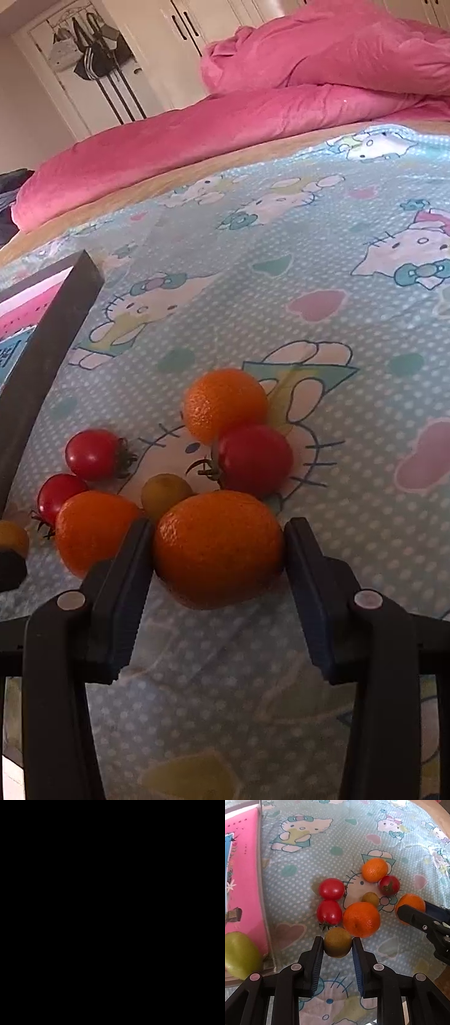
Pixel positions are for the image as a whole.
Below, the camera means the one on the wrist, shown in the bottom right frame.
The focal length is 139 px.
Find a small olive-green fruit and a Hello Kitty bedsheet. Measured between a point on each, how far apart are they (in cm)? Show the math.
Small olive-green fruit: at (338, 942), depth ≈ 11.1 cm
Hello Kitty bedsheet: at (319, 841), depth ≈ 20.3 cm
Gap in the image plane ≈ 13.6 cm
Depth gap = 20.3 − 11.1 = 9.2 cm
Distance = √(gap in the image plane² + depth gap²) = √(13.6² + 9.2²) = 16.4 cm
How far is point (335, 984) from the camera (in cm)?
13.1
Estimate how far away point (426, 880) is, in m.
0.220
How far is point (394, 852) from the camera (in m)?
0.237
